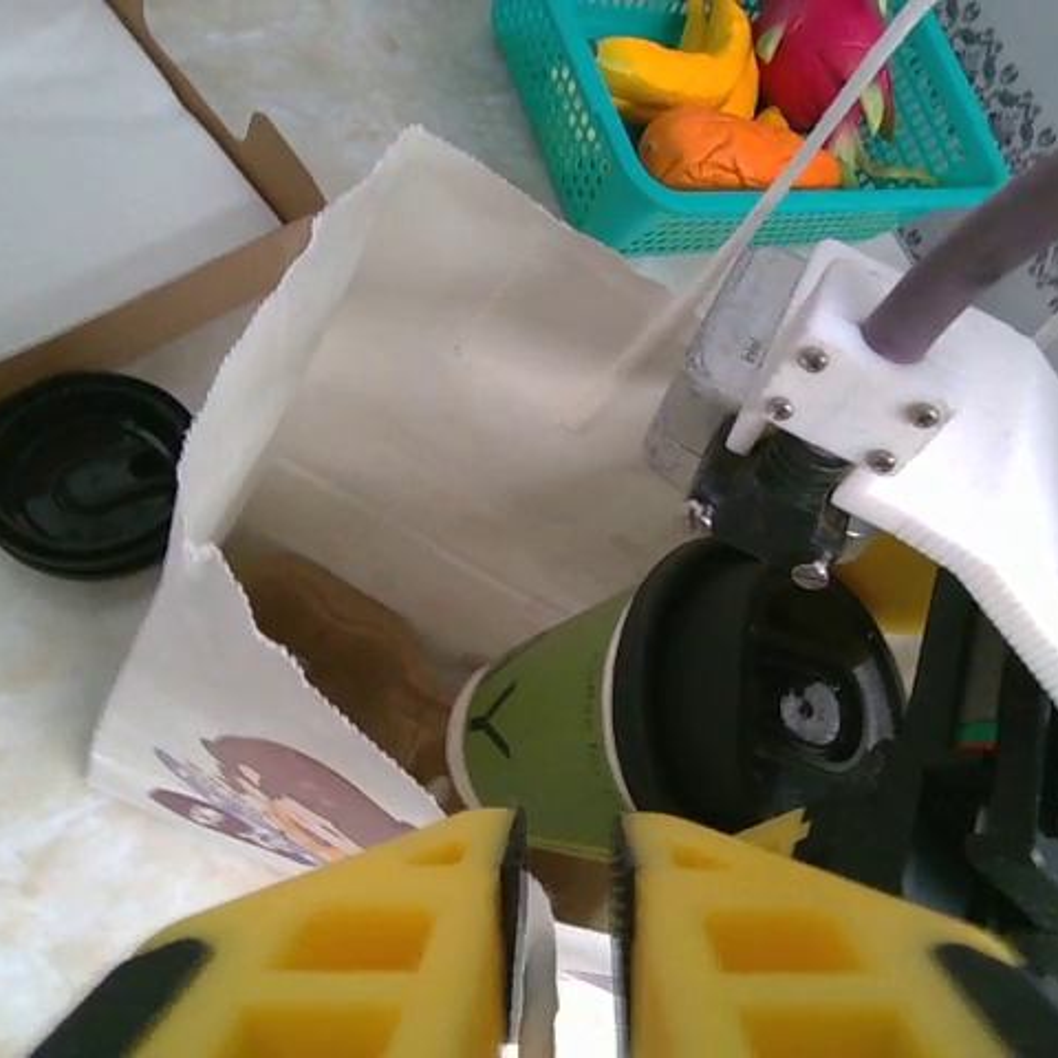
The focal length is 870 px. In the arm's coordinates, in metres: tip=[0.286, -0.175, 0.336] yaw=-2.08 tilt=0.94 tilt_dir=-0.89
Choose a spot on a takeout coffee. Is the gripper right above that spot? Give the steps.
Takeout coffee: pixel (547, 746)
Going straight down, the gripper lands at: (211, 878)
Gap right in the picture ≈ 0.051 m
Gap up in the picture ≈ 0.031 m
Picture right, in the arm's axes = (cos(yaw), sin(yaw)) = (cos(-2.08), sin(-2.08)) = (-0.487, -0.873)
Picture up, in the arm's axes = (-sin(yaw), cos(yaw)) = (0.873, -0.487)
Move = gap right × picture right + gap up × picture up = 0.051 × (-0.487, -0.873) + 0.031 × (0.873, -0.487) = (0.002, -0.060) m
Goal = tip + move = (0.286, -0.175) + (0.002, -0.060) = (0.288, -0.235) m
Distance to move = √(0.002² + (-0.060)²) = 0.060 m
Lined up (within 0.02 m)? 0.060 ≥ 0.02, so no
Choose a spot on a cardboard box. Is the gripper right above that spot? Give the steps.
Cardboard box: pixel (27, 177)
Going straight down, the gripper lands at: (211, 878)
Gap right in the picture ≈ -0.131 m
Gap up in the picture ≈ 0.299 m
Picture right, in the arm's axes = (cos(yaw), sin(yaw)) = (cos(-2.08), sin(-2.08)) = (-0.487, -0.873)
Picture up, in the arm's axes = (-sin(yaw), cos(yaw)) = (0.873, -0.487)
Move = gap right × picture right + gap up × picture up = -0.131 × (-0.487, -0.873) + 0.299 × (0.873, -0.487) = (0.325, -0.031) m
Goal = tip + move = (0.286, -0.175) + (0.325, -0.031) = (0.611, -0.206) m
Distance to move = √(0.325² + (-0.031)²) = 0.326 m
Lined up (within 0.02 m)? 0.326 ≥ 0.02, so no
